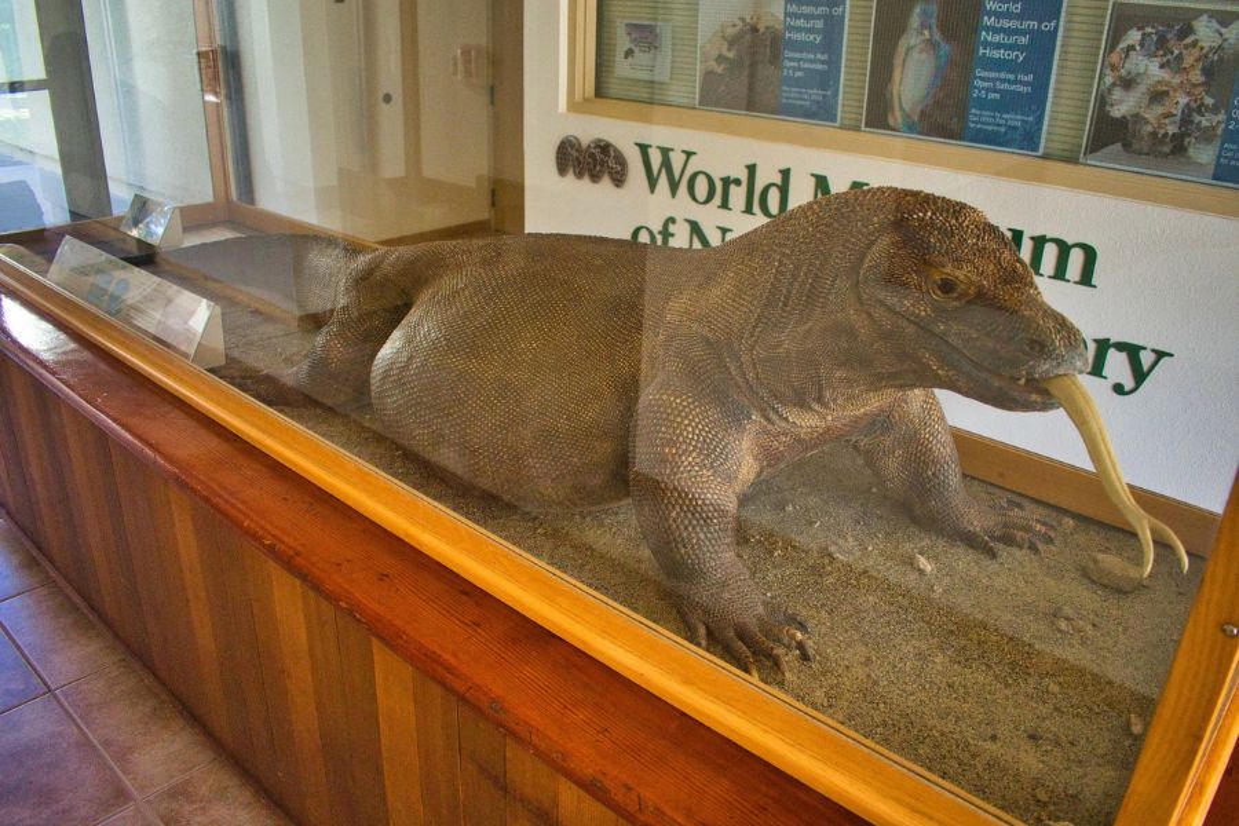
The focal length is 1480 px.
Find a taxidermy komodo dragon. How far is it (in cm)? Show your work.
Position in the image: (706, 375)
Edge pixels: (300, 368), (1085, 395)
Apparent span = sqrt((1085 - 300)^2 + (395 - 368)^2) = 785 px
Physical span ≈ 84.6 cm
Depth = focal length * physical span / apparent span = 1480 * 84.6 / 785 = 159.5 cm
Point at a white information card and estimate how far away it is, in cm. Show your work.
Position in the image: (141, 302)
Edge pixels: (57, 255), (223, 347)
Apparent span = sqrt((223 - 57)^2 + (347 - 255)^2) = 190 px
Physical span ≈ 32.3 cm
Depth = focal length * physical span / apparent span = 1480 * 32.3 / 190 = 251.6 cm
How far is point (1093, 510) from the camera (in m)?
1.297
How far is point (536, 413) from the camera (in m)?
1.799
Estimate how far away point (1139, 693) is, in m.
1.284
